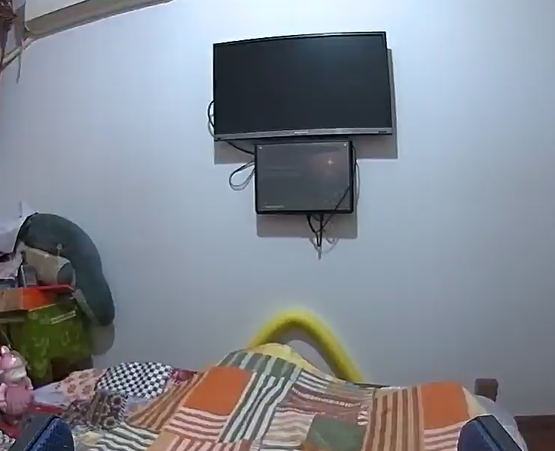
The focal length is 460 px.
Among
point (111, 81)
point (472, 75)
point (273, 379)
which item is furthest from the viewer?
point (111, 81)

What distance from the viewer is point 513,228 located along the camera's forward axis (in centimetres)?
173.9

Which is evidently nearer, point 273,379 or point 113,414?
point 273,379

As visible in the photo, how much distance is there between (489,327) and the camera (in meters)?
1.76

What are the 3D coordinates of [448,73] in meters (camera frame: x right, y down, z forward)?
(0.713, -0.659, 1.778)

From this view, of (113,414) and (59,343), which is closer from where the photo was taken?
(113,414)

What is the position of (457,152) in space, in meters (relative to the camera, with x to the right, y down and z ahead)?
(0.734, -0.315, 1.780)

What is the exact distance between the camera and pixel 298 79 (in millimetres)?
1827

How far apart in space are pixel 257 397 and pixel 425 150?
1.25 m

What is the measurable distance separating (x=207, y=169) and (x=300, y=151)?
42.5 cm

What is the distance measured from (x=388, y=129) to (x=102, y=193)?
1.32 m

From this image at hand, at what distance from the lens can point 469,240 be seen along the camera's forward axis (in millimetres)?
1777

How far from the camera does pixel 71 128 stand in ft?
6.91

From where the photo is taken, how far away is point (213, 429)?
2.878 ft

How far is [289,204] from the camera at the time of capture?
183.4 cm

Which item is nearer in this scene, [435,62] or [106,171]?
[435,62]

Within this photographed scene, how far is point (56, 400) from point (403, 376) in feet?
4.51

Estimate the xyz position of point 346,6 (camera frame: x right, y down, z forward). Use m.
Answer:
(0.302, -0.973, 1.850)

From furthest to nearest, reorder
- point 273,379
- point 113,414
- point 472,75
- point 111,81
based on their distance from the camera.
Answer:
point 111,81
point 472,75
point 113,414
point 273,379

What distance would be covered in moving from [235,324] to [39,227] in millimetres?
1032

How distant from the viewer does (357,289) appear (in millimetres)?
1866

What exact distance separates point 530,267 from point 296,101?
1186 millimetres

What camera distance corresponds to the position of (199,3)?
1.98m
